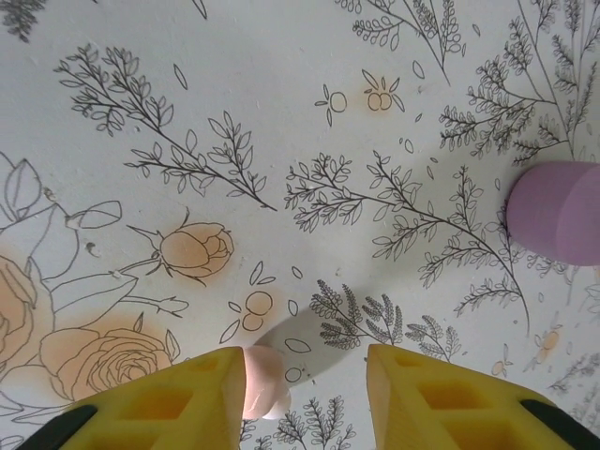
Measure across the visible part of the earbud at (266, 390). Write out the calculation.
Physical size: about 2.2 cm
Endpoints: (266, 346), (266, 418)
Size in pixels = 418 - 346 = 72 px
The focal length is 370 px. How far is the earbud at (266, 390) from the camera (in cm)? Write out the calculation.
Distance from the camera = focal length * physical size / size in pixels = 370 * 2.2 / 72 = 11.3 cm
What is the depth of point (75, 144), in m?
0.081
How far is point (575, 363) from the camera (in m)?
0.221
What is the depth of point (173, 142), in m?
0.090
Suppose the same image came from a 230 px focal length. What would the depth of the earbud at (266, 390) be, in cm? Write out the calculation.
Distance from the camera = focal length * physical size / size in pixels = 230 * 2.2 / 72 = 7.0 cm
